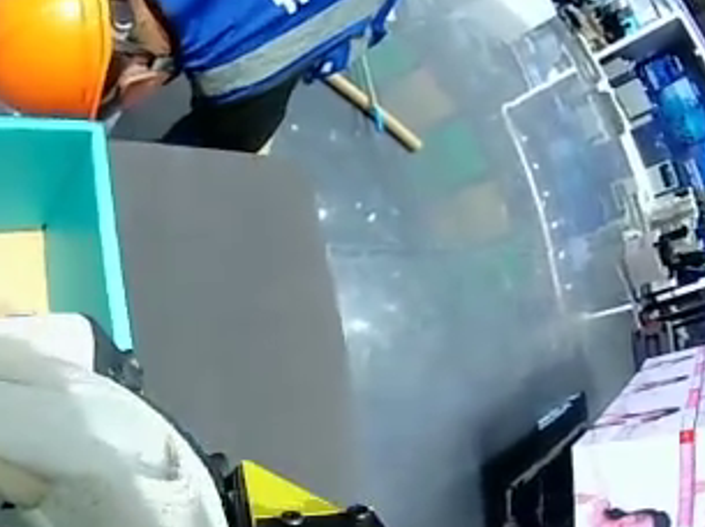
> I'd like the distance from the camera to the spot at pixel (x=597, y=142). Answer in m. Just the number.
5.53
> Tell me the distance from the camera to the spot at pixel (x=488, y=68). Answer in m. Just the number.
3.55
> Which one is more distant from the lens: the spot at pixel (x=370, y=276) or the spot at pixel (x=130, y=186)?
spot at pixel (x=370, y=276)
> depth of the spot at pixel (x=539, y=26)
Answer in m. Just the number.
5.54
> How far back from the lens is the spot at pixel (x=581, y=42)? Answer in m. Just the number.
5.99
